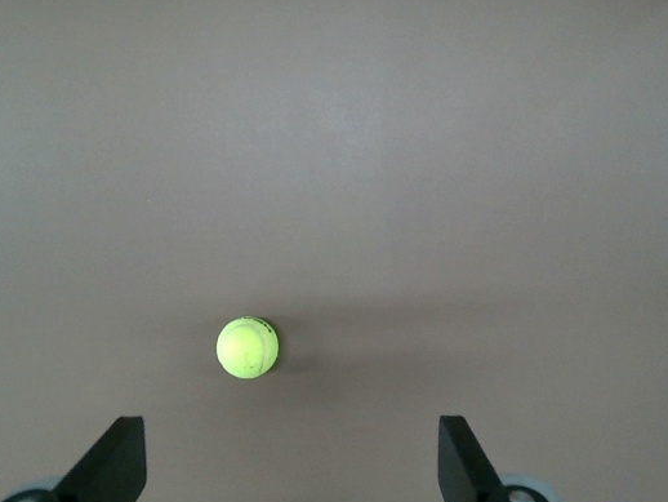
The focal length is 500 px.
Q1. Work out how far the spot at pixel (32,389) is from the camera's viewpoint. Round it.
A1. around 0.58 meters

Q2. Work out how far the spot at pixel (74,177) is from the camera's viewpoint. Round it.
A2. around 0.56 meters

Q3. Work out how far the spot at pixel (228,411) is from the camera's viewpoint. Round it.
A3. around 0.58 meters

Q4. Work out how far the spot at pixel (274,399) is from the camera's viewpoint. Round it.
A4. around 0.58 meters

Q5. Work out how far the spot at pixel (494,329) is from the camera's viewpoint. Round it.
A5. around 0.57 meters

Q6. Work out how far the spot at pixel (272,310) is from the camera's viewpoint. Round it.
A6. around 0.57 meters

